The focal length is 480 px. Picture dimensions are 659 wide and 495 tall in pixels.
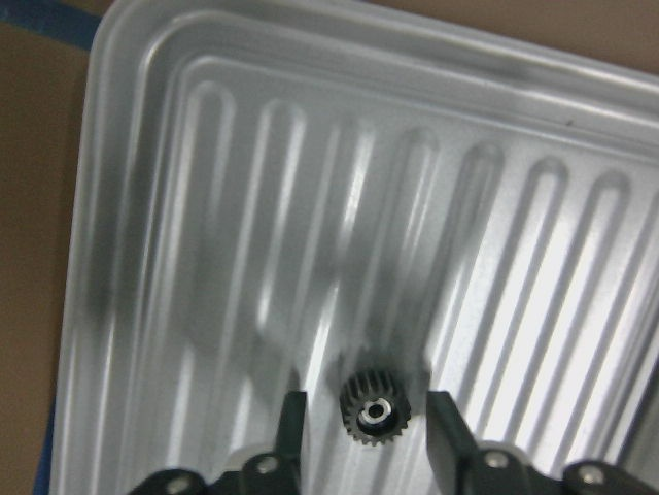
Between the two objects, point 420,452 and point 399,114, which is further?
point 420,452

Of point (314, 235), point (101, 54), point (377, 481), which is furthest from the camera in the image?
point (377, 481)

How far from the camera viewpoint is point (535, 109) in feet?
0.450

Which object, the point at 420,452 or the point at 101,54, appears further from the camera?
the point at 420,452

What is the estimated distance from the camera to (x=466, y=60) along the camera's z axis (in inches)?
5.13

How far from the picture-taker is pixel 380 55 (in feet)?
0.433

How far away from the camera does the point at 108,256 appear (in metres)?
0.139

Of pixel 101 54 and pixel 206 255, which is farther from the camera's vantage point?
pixel 206 255

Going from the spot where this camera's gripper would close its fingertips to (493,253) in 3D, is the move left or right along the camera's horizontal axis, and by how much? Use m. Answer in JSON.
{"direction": "right", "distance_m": 0.038}

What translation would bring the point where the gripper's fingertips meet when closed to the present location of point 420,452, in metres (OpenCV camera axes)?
(0.019, 0.012, 0.003)

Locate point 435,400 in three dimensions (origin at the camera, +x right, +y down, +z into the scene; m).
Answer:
(0.032, 0.047, 0.148)

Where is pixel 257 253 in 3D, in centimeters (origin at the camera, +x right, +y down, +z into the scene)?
(-2.2, 0.2, 14.5)

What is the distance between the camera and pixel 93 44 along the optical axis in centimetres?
13.1

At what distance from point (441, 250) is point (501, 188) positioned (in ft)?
0.084

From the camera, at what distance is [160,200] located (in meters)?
0.139

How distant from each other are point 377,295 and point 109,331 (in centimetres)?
8.3

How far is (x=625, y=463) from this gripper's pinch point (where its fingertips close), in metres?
0.093

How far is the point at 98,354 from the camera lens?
14.7 cm

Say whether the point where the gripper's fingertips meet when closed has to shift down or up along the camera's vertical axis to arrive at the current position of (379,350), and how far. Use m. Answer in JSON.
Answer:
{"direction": "up", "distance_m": 0.025}

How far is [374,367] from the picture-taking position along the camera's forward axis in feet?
0.508

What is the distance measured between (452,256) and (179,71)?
95mm

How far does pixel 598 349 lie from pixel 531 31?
0.332 ft

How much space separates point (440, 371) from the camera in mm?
156

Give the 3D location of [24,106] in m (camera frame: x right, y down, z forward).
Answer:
(-0.086, -0.040, 0.134)

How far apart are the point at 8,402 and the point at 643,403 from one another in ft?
0.695

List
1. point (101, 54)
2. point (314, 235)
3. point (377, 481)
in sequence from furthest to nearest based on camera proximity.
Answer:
1. point (377, 481)
2. point (314, 235)
3. point (101, 54)

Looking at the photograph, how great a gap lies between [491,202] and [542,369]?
0.194 feet
